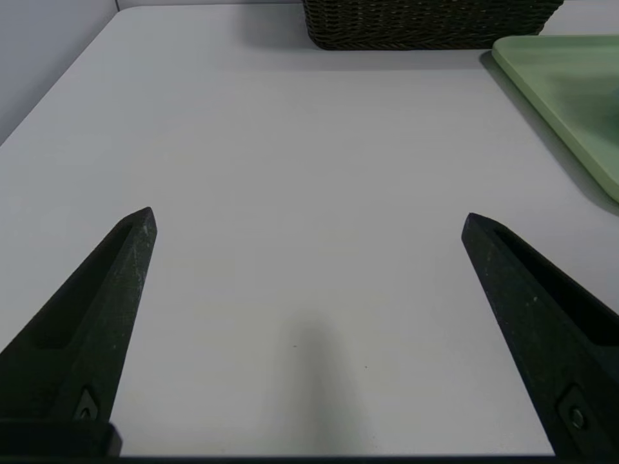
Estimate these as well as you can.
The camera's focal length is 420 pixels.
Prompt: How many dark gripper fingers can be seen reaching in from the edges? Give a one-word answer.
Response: two

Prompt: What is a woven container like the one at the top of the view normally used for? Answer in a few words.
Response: holding or storing things

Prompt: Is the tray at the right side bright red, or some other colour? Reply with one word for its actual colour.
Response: green

Prompt: How far is the surface at (19, 165) to the dark basket seen at (425, 25)? Roughly is fine. Use a full sentence.
Response: The real-world distance between the surface at (19, 165) and the dark basket seen at (425, 25) is approximately 39 cm.

Prompt: For this photo, is the dark basket seen at (425, 25) or the surface at (91, 118) closer to the camera? Use a full sentence.
Response: For the dark basket seen at (425, 25) versus the surface at (91, 118), closer to the camera is the surface at (91, 118).

Prompt: Depth estimate for the surface at (514, 295), please. Roughly is fine. Use a full sentence.
Response: From the lens, the surface at (514, 295) is about 10 cm away.

Prompt: What's the depth to the surface at (355, 270)? Roughly is fine. Use a full sentence.
Response: In camera coordinates, the surface at (355, 270) has a depth of 23 cm.

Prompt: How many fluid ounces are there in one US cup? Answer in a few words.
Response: 8 fluid ounces

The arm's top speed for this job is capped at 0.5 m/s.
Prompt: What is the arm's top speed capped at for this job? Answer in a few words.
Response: 0.5 m/s

